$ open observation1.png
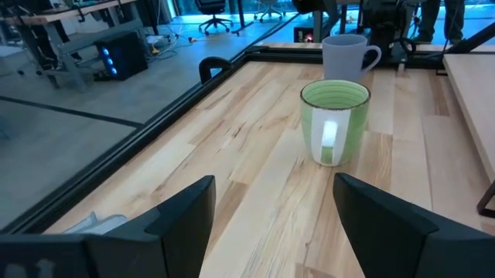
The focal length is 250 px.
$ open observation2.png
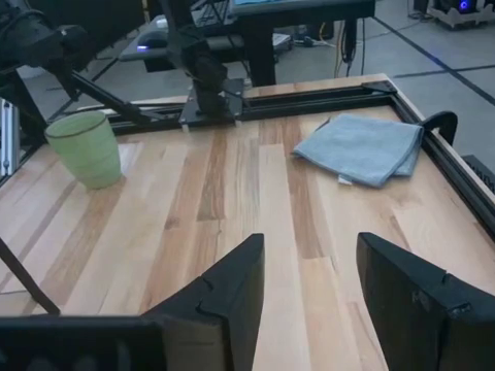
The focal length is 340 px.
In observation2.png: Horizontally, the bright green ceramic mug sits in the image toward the left.
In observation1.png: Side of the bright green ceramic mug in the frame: right.
